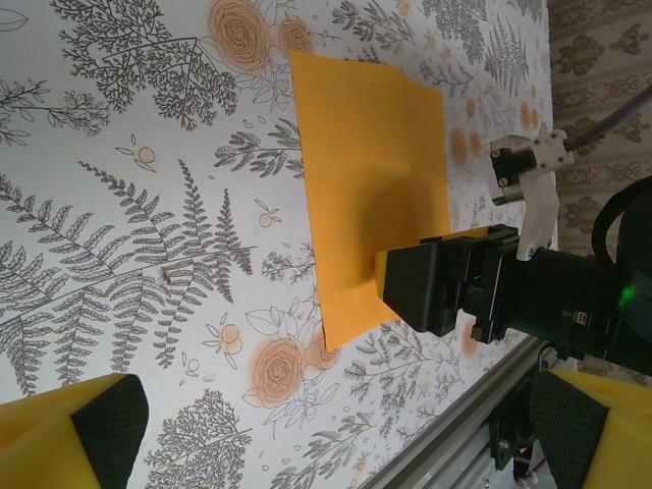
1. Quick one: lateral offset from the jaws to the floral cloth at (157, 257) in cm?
8.3 cm left
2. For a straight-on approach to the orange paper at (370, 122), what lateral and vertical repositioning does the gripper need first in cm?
2.8 cm right, 2.4 cm up
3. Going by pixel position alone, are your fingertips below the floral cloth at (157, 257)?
yes
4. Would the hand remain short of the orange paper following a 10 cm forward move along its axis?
yes
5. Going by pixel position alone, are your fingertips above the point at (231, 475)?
yes
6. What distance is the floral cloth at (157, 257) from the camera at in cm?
roughly 18.7 cm
